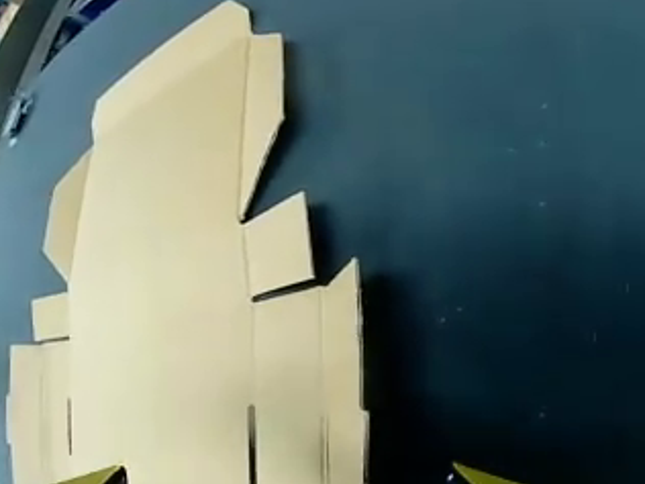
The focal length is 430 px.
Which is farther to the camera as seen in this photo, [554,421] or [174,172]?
[174,172]

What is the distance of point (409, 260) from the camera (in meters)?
0.159

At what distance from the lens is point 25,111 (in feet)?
1.898

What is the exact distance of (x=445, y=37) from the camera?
6.98 inches

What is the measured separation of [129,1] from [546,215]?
0.520 meters

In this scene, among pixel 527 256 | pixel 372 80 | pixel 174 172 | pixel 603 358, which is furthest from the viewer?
pixel 174 172

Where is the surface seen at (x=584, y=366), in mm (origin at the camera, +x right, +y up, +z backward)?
(85, -35, -115)

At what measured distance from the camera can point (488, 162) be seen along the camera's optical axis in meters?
0.152

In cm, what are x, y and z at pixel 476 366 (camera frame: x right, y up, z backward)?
(5.3, -4.0, -13.4)

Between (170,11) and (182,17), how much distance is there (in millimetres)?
36

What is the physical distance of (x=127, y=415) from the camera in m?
0.226

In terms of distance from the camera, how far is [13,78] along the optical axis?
1480 mm

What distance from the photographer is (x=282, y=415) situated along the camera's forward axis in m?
0.168

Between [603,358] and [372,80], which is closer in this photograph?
[603,358]

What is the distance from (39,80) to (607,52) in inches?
30.88

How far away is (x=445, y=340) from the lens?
14.3 centimetres

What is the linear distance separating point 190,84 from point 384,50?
0.475ft

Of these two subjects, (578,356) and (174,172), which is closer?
(578,356)

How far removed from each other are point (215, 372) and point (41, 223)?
31.8 centimetres

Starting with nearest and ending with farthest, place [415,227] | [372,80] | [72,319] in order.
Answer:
[415,227]
[372,80]
[72,319]

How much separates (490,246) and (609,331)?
5.1 cm

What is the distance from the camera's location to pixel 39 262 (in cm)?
36.3

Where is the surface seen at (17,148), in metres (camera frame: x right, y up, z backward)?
(-0.474, 0.175, -0.550)
